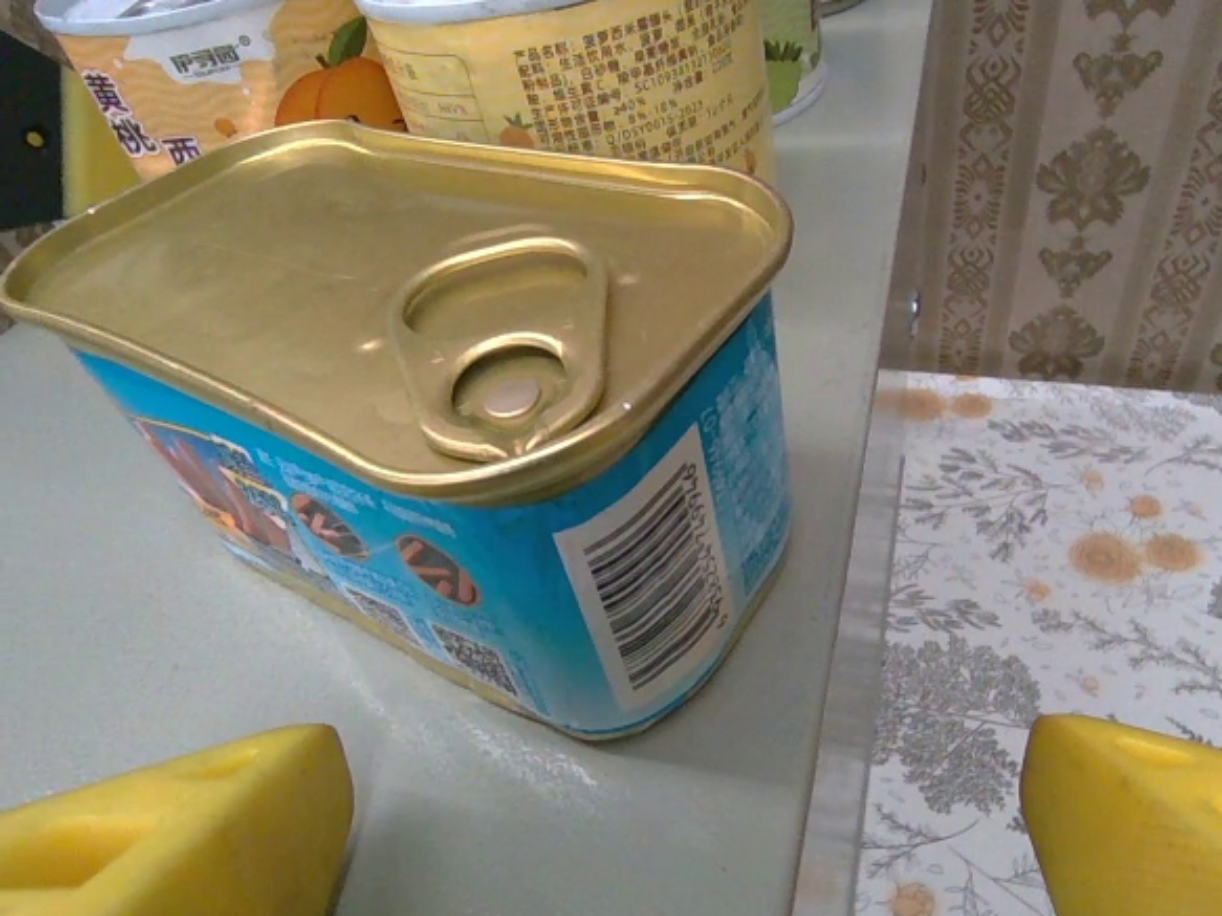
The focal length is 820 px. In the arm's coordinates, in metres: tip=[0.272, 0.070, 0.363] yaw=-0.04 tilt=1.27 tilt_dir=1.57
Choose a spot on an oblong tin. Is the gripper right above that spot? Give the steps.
Oblong tin: at (420, 430)
Where the gripper would land: (691, 776)
Gap right in the picture: about -0.017 m
Gap up in the picture: about 0.009 m
Picture right, in the arm's axes = (cos(yaw), sin(yaw)) = (cos(-0.04), sin(-0.04)) = (0.999, -0.040)
Picture up, in the arm's axes = (-sin(yaw), cos(yaw)) = (0.040, 0.999)
Move = gap right * picture right + gap up * picture up = -0.017 * (0.999, -0.040) + 0.009 * (0.040, 0.999) = (-0.017, 0.010) m
Goal = tip + move = (0.272, 0.070) + (-0.017, 0.010) = (0.255, 0.080) m
Distance to move = sqrt((-0.017)^2 + 0.010^2) = 0.01972 m
Lined up (within 0.02 m)? 0.01972 < 0.02, so yes
